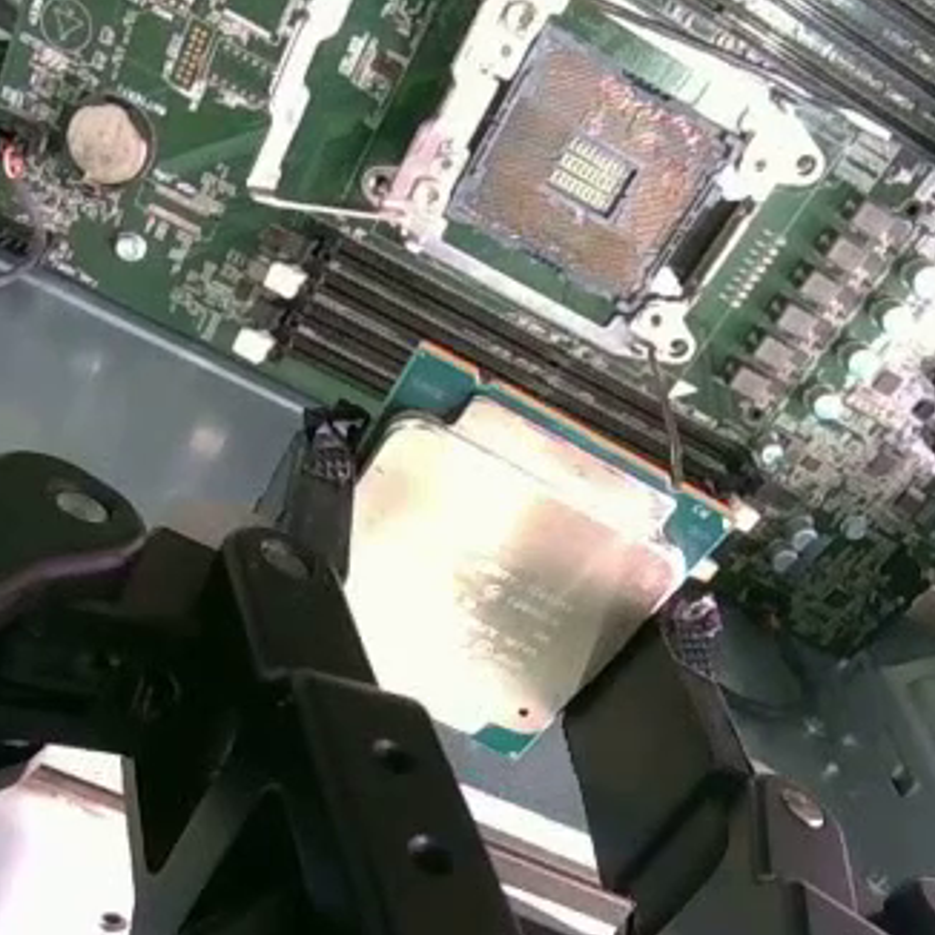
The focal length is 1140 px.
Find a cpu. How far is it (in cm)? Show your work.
Position in the image: (506, 586)
Edges: (355, 479), (626, 642)
Size in pixels = sqrt((626 - 355)^2 + (642 - 479)^2) = 316 px
Actual size: about 4.3 cm
Depth = focal length * actual size / size in pixels = 1140 * 4.3 / 316 = 15.5 cm
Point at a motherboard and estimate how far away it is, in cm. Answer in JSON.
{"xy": [867, 265], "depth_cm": 30.4}
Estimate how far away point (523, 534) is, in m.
0.149
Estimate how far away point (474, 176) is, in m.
0.289
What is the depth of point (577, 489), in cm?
14.7
